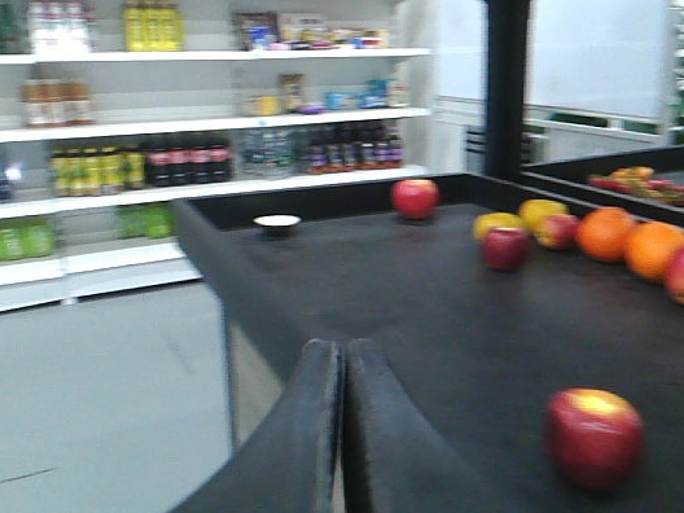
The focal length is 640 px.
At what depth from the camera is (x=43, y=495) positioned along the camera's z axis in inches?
62.91

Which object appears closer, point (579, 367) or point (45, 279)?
point (579, 367)

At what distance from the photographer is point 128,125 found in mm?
2800

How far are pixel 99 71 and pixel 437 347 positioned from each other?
101.47 inches

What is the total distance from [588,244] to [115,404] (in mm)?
1501

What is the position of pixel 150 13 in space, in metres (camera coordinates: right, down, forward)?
(-0.815, -1.037, 2.706)

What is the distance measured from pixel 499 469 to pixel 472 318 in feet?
1.100

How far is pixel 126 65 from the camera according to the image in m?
2.917

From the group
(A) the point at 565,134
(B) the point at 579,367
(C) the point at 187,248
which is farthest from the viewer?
(A) the point at 565,134

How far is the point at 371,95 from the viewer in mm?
3366

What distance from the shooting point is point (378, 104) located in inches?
132.36

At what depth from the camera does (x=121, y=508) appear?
1.550 metres

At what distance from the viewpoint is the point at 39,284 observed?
2.687 m

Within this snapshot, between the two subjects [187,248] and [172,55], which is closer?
[187,248]

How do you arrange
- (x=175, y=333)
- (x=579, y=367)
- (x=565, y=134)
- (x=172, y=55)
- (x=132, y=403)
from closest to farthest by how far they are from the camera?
1. (x=579, y=367)
2. (x=132, y=403)
3. (x=565, y=134)
4. (x=175, y=333)
5. (x=172, y=55)

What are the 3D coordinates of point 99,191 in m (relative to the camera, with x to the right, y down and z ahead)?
(-1.066, -0.288, 2.812)

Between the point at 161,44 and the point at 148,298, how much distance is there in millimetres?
1109

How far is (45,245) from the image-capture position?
283.8cm

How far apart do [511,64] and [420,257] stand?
582 millimetres

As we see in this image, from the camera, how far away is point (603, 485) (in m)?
0.540

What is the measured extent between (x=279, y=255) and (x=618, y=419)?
0.724 m

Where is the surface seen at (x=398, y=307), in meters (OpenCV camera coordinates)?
(0.081, 0.075, 0.933)
